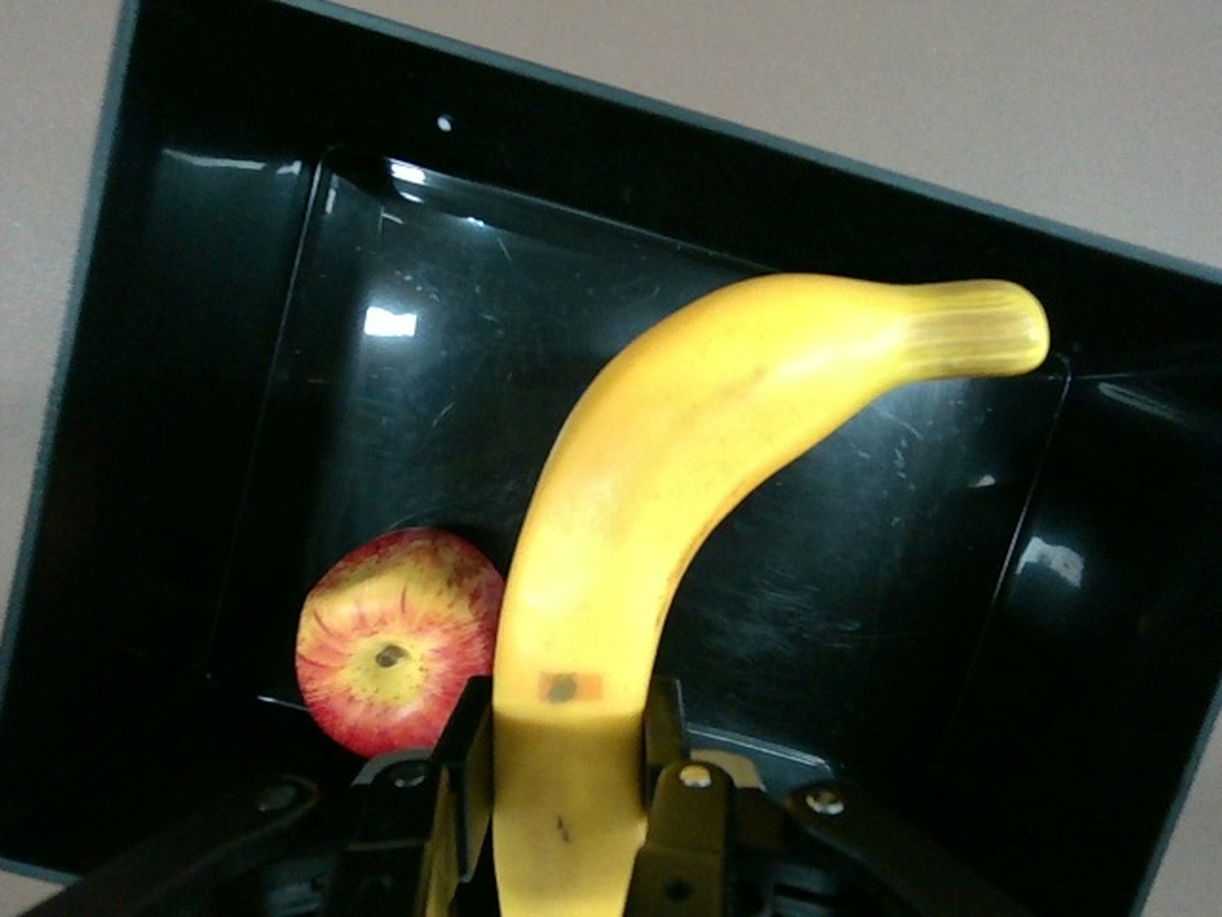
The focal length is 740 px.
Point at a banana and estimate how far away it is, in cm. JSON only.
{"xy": [739, 381], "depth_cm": 13.0}
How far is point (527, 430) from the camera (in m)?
0.288
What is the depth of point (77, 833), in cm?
21.1
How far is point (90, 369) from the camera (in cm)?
19.2
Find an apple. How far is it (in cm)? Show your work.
Location: (396, 629)
Edges: (323, 731), (467, 543)
Span in pixels = √((467 - 323)² + (731 - 543)²) = 237 px
True span ≈ 7.5 cm
Distance from the camera = focal length · true span / span in pixels = 740 · 7.5 / 237 = 23.4 cm
